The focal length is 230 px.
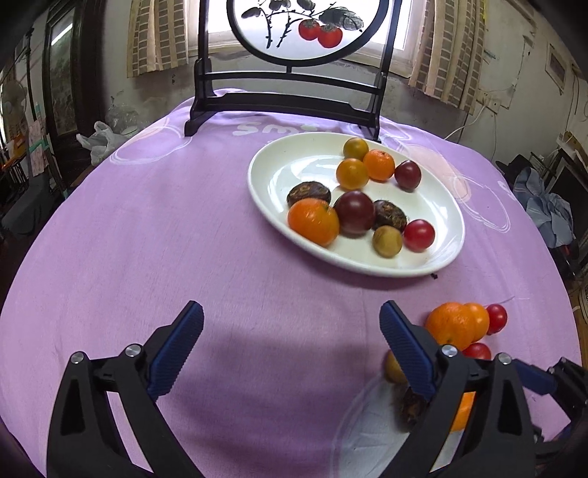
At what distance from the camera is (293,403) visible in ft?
0.39

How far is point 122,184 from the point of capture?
0.23 meters

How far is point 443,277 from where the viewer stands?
0.636 ft

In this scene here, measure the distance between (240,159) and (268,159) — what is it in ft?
0.17

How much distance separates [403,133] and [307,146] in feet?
0.95

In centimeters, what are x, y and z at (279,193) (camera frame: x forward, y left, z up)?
(24.1, 1.2, 5.2)

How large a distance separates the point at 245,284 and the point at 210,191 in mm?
125

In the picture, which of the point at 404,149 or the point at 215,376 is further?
the point at 404,149

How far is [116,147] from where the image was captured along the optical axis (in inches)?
28.69

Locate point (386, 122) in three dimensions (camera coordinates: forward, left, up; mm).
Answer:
(453, -228, 288)

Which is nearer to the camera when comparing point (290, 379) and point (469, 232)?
point (290, 379)

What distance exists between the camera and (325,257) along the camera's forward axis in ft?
0.51

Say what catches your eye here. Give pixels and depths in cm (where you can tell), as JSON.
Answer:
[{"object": "round painted screen", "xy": [291, 40]}, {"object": "white oval plate", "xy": [272, 176], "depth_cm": 25.4}, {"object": "white plastic bag", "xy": [99, 138]}]

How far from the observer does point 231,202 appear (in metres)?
0.23

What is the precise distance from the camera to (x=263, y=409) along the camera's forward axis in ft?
0.38

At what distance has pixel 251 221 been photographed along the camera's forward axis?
21.7 cm

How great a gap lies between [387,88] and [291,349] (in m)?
1.08

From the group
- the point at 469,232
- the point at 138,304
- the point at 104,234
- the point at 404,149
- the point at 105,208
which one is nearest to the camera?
the point at 138,304
